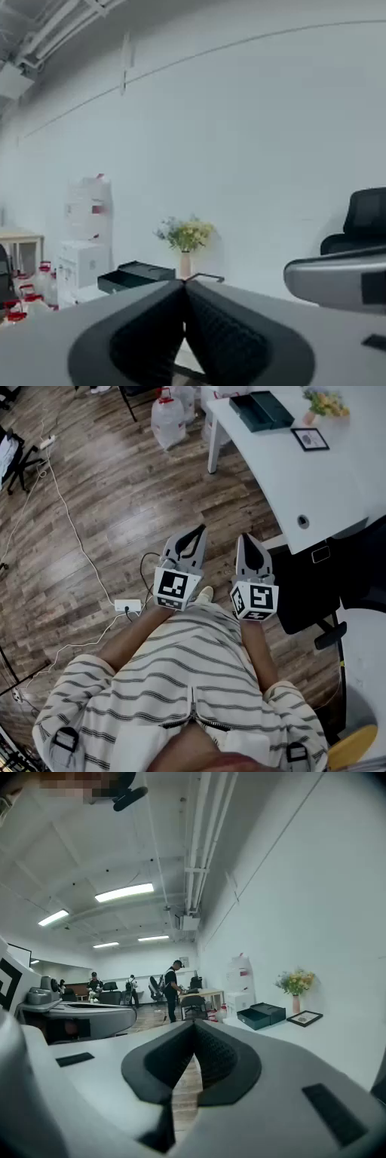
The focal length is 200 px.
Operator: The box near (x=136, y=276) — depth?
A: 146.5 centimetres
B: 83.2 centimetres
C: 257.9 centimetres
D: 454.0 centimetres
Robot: B: 83.2 centimetres
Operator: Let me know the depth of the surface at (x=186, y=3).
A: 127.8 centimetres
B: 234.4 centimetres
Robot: A: 127.8 centimetres
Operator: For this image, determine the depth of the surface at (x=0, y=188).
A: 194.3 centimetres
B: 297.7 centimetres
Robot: B: 297.7 centimetres
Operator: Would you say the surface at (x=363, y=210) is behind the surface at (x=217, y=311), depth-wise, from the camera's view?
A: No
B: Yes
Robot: B: Yes
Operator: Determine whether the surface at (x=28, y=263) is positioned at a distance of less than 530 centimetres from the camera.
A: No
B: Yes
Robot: B: Yes
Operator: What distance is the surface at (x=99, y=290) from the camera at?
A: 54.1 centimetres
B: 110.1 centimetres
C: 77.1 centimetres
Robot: C: 77.1 centimetres
